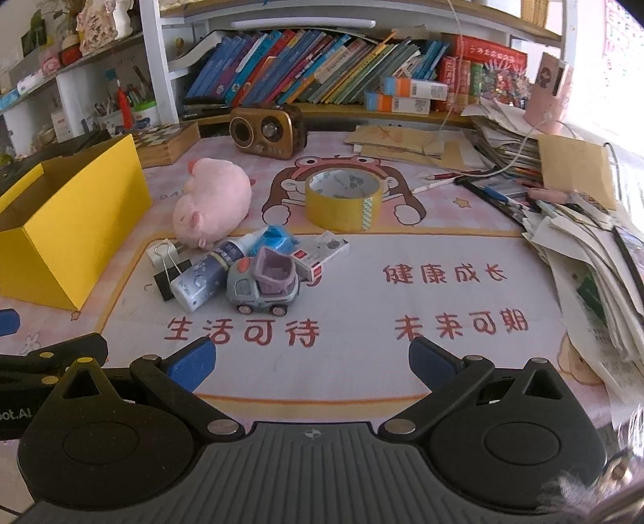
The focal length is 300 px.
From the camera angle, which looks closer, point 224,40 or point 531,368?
point 531,368

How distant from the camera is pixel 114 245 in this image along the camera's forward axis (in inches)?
12.50

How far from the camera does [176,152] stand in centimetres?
52.0

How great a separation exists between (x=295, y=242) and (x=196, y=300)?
4.71 inches

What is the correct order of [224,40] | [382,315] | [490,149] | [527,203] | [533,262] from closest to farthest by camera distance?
[382,315] → [533,262] → [527,203] → [490,149] → [224,40]

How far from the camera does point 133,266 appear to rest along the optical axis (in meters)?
0.30

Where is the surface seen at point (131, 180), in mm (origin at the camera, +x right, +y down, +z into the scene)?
(-240, -117, 339)

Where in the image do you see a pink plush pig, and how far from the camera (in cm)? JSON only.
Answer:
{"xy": [212, 201], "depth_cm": 28.8}

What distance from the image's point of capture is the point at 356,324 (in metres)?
0.24

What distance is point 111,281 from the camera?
0.29 metres

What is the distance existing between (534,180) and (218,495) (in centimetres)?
56.3

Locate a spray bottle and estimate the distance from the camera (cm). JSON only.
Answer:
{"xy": [209, 273], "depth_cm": 25.0}

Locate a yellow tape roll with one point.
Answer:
[344, 198]

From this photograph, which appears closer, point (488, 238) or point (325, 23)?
point (488, 238)

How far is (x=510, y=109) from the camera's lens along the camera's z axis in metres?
0.45

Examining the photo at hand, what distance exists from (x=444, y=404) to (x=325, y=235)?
0.25m

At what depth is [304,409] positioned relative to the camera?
0.627 feet

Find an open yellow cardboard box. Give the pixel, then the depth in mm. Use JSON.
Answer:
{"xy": [75, 225], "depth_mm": 247}

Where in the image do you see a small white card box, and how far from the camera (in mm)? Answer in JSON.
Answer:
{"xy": [322, 254], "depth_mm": 282}

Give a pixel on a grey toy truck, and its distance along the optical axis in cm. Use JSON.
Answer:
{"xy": [263, 283], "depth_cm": 23.2}

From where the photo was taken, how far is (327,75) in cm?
58.1

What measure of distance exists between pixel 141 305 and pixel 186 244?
0.259 ft

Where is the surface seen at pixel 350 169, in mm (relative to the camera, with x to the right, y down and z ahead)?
(49, -121, 355)
